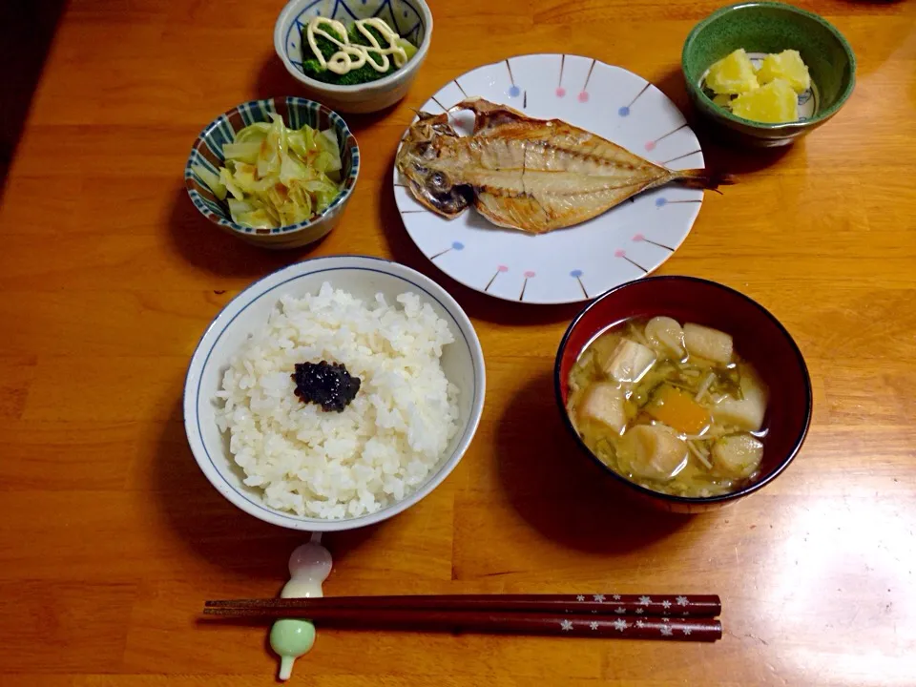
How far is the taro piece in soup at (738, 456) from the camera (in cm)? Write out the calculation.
Edges: (713, 454), (762, 454)
Real size ≈ 2.3 cm
Apparent size = 762 − 713 = 49 px
Focal length ≈ 770 px
Distance from the camera = focal length × real size ÷ apparent size = 770 × 2.3 ÷ 49 = 36.1 cm
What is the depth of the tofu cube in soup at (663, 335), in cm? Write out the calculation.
Edges: (646, 324), (686, 353)
Real size ≈ 2.4 cm
Apparent size = √((686 − 646)² + (353 − 324)²) = 49 px
Distance from the camera = focal length × real size ÷ apparent size = 770 × 2.4 ÷ 49 = 37.7 cm
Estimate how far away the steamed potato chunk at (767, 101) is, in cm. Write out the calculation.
Edges: (729, 102), (798, 102)
Real size ≈ 4.0 cm
Apparent size = 798 − 729 = 69 px
Distance from the camera = focal length × real size ÷ apparent size = 770 × 4.0 ÷ 69 = 44.6 cm
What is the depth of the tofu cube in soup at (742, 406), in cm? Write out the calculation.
Edges: (715, 401), (762, 423)
Real size ≈ 2.4 cm
Apparent size = √((762 − 715)² + (423 − 401)²) = 52 px
Distance from the camera = focal length × real size ÷ apparent size = 770 × 2.4 ÷ 52 = 35.5 cm
